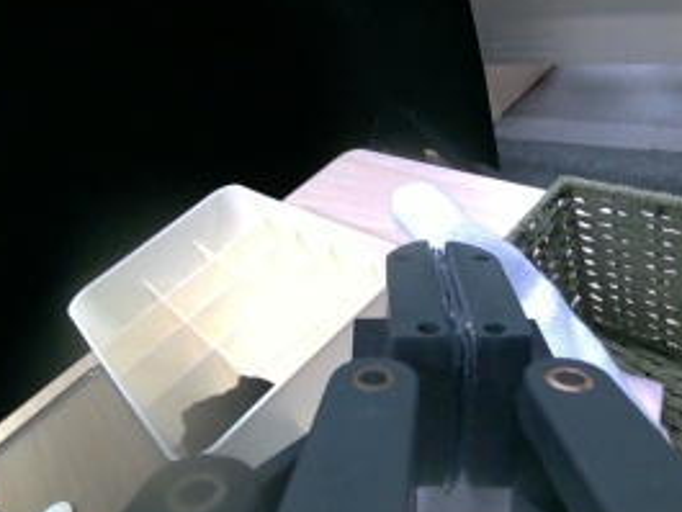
> Out of the spot at (253, 253) and the spot at (129, 495), which is closer in?
Pretty sure it's the spot at (129, 495).
> Out of the spot at (425, 173) and the spot at (34, 366), which is closer in?
Pretty sure it's the spot at (425, 173).
> Out of the spot at (600, 104) and the spot at (575, 394), which is closer in?
Pretty sure it's the spot at (575, 394).
> Taking depth into account, what's the distance between the spot at (129, 495) and the spot at (575, 394)?
Best guess: 43.9 cm.
> If you stretched a string from the spot at (34, 366) straight to the spot at (425, 173), how long would it be?
They're about 115.2 cm apart.
